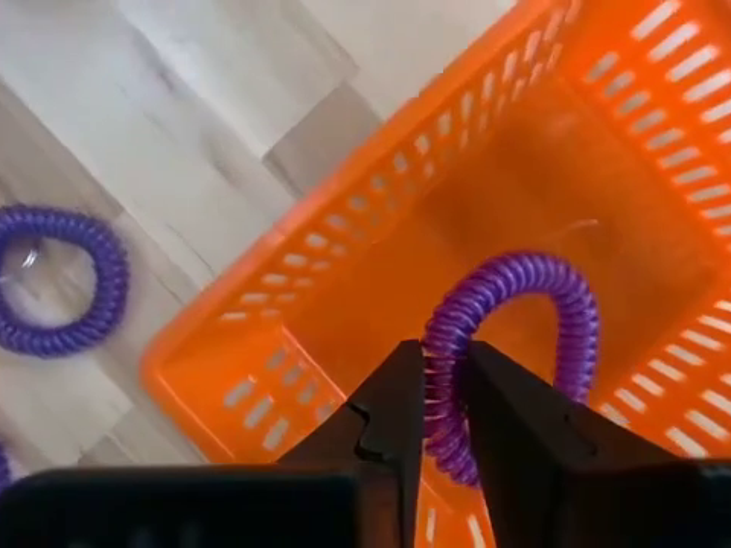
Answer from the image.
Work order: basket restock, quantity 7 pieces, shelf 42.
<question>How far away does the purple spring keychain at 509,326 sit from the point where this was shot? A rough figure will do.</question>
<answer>6 inches</answer>
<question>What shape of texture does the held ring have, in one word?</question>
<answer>Coiled</answer>
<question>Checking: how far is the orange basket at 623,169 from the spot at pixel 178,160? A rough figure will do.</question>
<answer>6 inches</answer>
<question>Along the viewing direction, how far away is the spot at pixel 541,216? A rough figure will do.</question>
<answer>6 inches</answer>
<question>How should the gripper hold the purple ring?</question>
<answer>Gently, without stretching or crushing it.</answer>
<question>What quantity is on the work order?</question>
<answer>The work order lists a quantity of 7 pieces.</answer>
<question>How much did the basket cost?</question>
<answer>The photo can't show that.</answer>
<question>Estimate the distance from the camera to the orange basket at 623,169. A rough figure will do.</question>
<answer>6 inches</answer>
